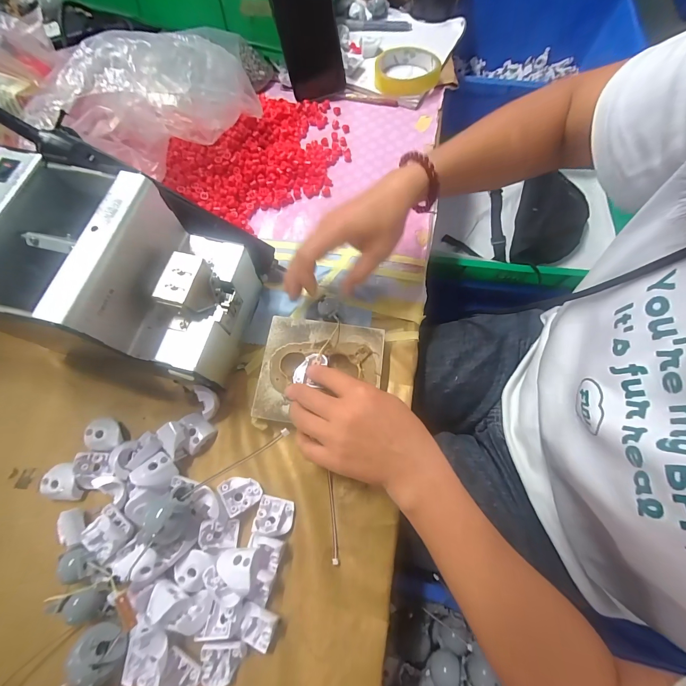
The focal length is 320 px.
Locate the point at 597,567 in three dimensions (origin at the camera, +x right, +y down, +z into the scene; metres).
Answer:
(0.224, 0.198, 0.281)

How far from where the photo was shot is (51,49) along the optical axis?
36.2 cm

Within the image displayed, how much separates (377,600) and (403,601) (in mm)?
157

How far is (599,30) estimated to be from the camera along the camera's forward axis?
962 mm

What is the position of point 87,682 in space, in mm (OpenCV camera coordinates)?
(-181, 240, 226)

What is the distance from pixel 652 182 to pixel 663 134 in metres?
0.032

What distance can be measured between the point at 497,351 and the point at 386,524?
232 mm

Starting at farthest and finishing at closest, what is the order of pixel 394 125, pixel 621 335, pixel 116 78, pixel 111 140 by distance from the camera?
pixel 394 125, pixel 111 140, pixel 116 78, pixel 621 335

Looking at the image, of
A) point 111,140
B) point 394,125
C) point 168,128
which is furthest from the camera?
point 394,125

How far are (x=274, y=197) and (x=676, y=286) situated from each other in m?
0.390

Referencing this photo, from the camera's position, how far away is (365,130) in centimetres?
45.2

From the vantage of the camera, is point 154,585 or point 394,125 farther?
point 394,125

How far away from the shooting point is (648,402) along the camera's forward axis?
0.664 ft

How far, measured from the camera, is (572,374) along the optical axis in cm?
25.4

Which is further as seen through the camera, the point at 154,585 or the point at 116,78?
the point at 116,78

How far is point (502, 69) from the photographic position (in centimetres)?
101.7

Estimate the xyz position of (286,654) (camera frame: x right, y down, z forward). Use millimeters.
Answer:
(-44, 245, 251)

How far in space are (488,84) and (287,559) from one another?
977 millimetres

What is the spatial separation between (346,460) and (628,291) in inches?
8.89

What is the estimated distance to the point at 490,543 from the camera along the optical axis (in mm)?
220

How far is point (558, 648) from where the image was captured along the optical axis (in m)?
0.195

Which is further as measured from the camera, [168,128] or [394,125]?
[394,125]

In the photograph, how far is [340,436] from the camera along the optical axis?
9.05 inches
